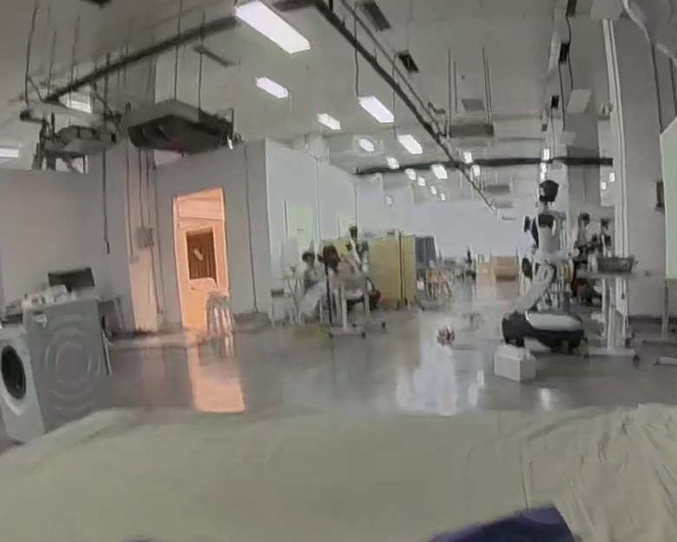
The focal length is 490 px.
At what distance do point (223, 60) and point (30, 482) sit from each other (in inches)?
324.62

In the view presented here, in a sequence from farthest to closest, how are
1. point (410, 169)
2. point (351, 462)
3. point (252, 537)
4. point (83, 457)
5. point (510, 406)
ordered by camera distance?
1. point (410, 169)
2. point (510, 406)
3. point (83, 457)
4. point (351, 462)
5. point (252, 537)

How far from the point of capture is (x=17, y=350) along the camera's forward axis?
2.48 metres

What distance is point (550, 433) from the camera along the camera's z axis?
913 mm

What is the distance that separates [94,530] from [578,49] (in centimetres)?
803.0

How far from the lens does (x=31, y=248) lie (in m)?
6.82

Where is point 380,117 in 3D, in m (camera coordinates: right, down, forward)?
(0.618, -2.544, 7.973)

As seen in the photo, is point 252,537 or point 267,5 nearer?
point 252,537

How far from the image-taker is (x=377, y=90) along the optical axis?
7969 millimetres

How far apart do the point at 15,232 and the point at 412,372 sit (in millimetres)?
6403

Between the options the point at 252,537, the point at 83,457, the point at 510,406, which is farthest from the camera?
the point at 510,406

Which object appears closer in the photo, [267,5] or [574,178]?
[267,5]

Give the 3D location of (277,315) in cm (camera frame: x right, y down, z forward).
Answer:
(-91.8, 64.2, 742.9)

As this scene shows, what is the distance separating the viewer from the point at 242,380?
13.442 feet

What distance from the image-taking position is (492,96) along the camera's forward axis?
7895 millimetres

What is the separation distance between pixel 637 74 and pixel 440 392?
4.99 m

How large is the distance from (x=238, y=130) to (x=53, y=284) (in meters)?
3.92

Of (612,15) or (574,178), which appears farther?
(574,178)

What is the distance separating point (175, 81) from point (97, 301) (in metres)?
5.75

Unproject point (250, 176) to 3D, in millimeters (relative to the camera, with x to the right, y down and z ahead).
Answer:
(-1404, -1514, 7766)

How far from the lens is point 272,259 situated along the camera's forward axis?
757.5 centimetres

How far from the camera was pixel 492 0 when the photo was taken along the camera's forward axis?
260.36 inches

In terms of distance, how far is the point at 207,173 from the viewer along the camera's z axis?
801.2 cm
